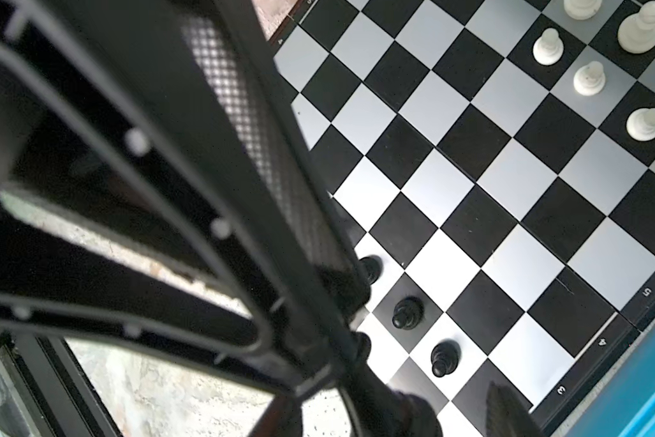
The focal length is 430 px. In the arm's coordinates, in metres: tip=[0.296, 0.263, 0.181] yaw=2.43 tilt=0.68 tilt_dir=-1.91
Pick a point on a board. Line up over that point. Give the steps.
Board: at (481, 223)
Going straight down, the gripper lands at: (386, 408)
Offset right in the picture: about 0.010 m
Offset up in the picture: about 0.042 m
Picture right, in the arm's axes = (cos(yaw), sin(yaw)) = (cos(2.43), sin(2.43)) = (-0.757, 0.653)
Picture up, in the arm's axes = (-sin(yaw), cos(yaw)) = (-0.653, -0.757)
Move = offset right * picture right + offset up * picture up = 0.010 * (-0.757, 0.653) + 0.042 * (-0.653, -0.757) = (-0.035, -0.025) m
New position = tip + move = (0.296, 0.263) + (-0.035, -0.025) = (0.261, 0.238) m
Length of the move = sqrt((-0.035)^2 + (-0.025)^2) = 0.043 m
Lined up to begin with (within 0.02 m)? 0.043 >= 0.02, so no
